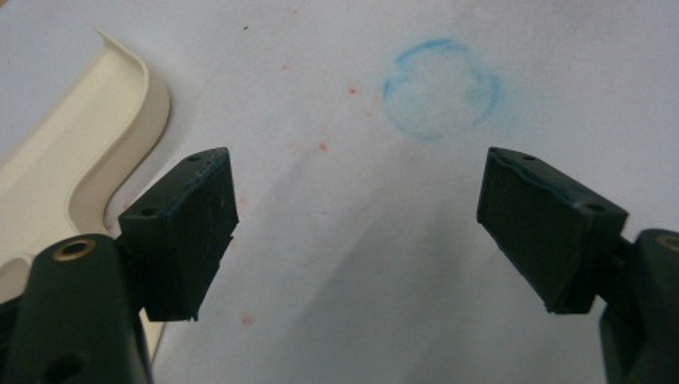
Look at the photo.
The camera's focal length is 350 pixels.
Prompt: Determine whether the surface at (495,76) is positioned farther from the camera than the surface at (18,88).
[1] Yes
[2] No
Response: 2

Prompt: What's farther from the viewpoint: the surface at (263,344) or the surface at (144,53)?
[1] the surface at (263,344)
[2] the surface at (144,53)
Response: 2

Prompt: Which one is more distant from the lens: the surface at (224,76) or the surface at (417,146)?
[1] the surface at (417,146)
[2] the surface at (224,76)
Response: 2

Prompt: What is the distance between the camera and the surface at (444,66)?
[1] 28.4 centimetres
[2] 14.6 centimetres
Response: 2

